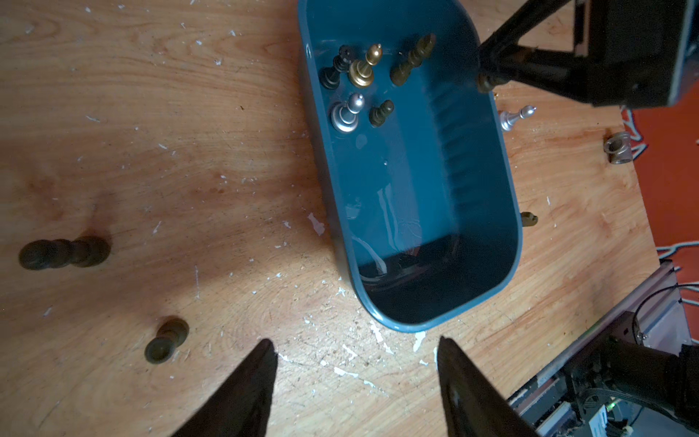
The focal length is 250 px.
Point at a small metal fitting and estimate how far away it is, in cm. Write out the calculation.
Location: (617, 147)
Endpoints: (616, 133), (620, 164)
Span in pixels = sqrt((620 - 616)^2 + (164 - 133)^2) = 31 px
True span: about 5.1 cm
Distance from the camera = focal length * true span / span in pixels = 250 * 5.1 / 31 = 41.1 cm
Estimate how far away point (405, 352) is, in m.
0.231
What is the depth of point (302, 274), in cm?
20.0
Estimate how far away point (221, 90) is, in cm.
19.0
